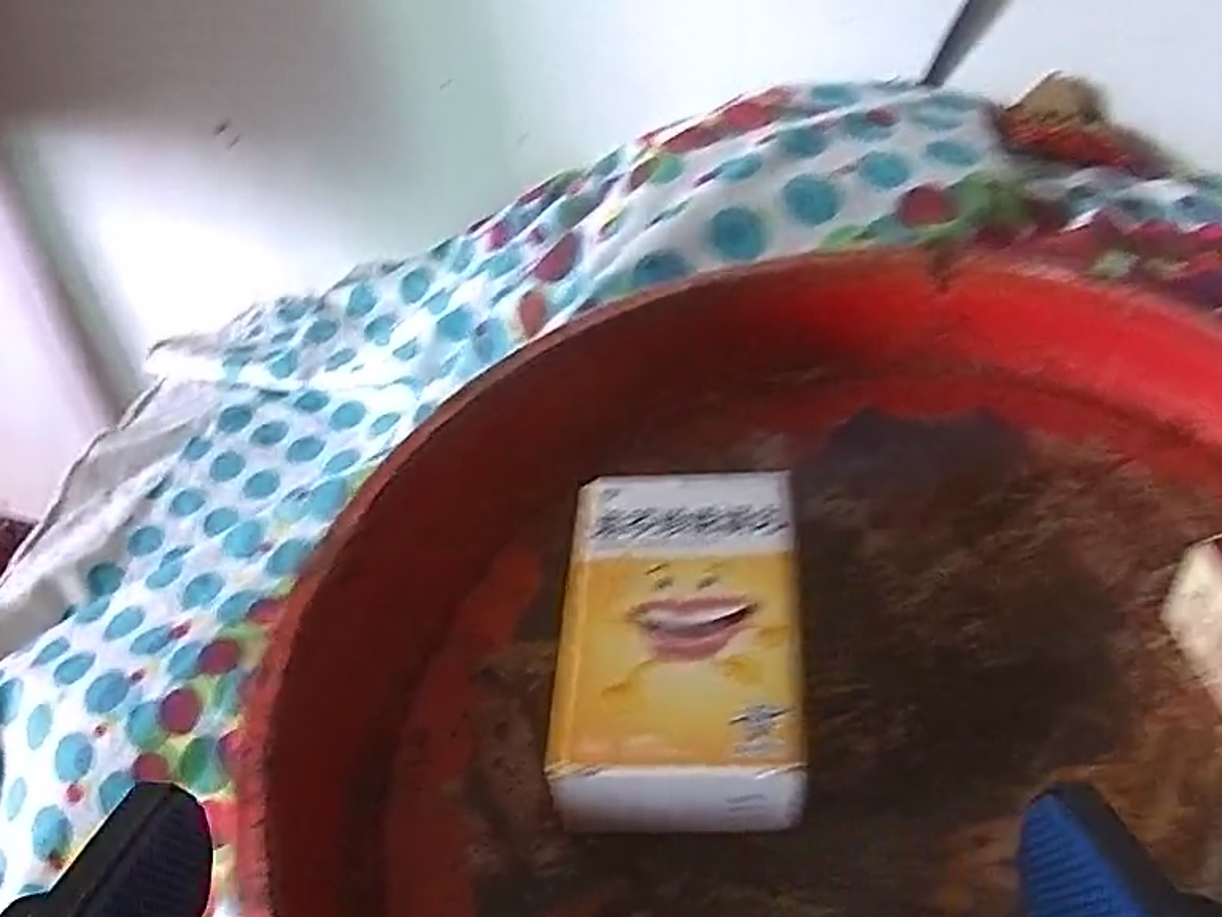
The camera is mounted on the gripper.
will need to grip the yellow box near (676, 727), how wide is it 5 centimetres.
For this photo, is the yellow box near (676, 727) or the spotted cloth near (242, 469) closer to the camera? The yellow box.
